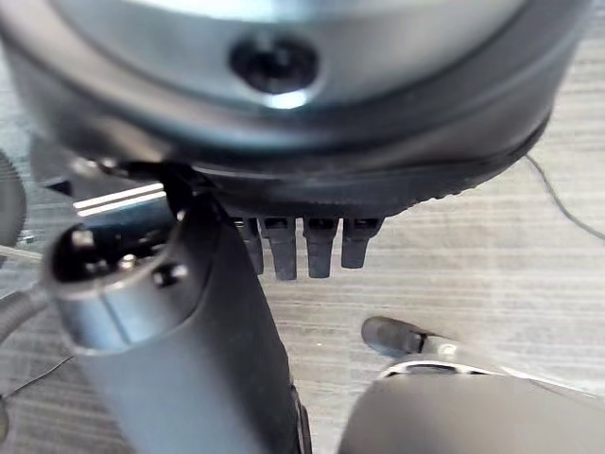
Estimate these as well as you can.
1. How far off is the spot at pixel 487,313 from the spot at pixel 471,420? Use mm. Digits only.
553
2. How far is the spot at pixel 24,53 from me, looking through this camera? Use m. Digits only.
0.043
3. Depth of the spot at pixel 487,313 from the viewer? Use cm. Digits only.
56.6
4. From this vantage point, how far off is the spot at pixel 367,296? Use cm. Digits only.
60.2
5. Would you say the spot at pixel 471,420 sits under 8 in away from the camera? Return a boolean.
True
